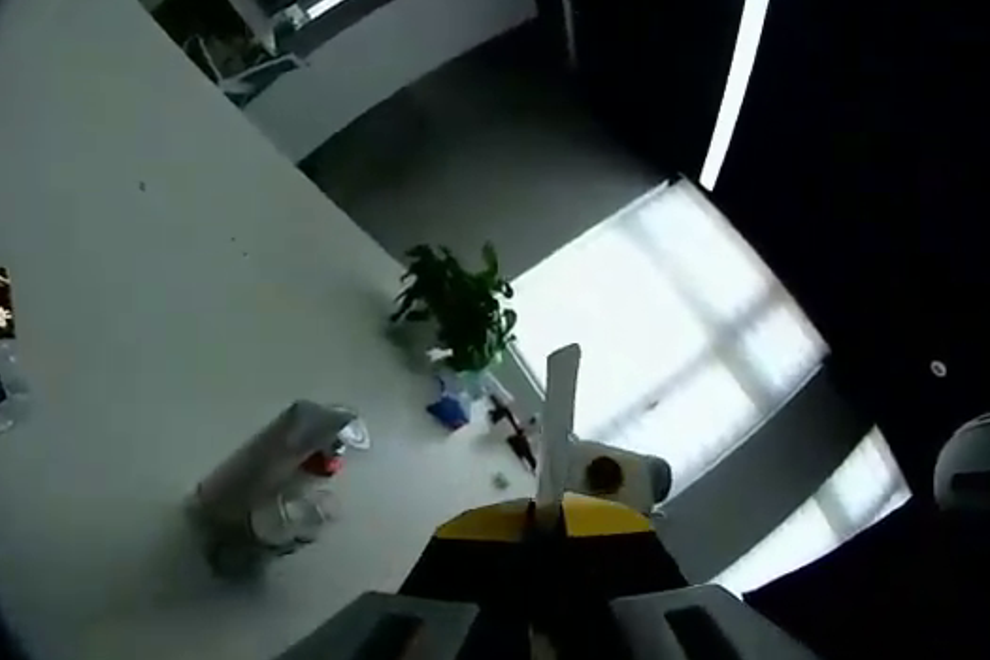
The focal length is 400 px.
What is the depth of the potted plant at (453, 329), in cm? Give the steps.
Actual span ~ 34.4 cm
Endpoints: (451, 254), (455, 373)
Span in the image = sqrt((455 - 451)**2 + (373 - 254)**2) = 119 px
Distance from the camera = focal length * actual span / span in the image = 400 * 34.4 / 119 = 115.6 cm
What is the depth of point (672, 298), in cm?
258.6
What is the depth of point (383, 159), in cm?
317.9
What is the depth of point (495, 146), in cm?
308.7
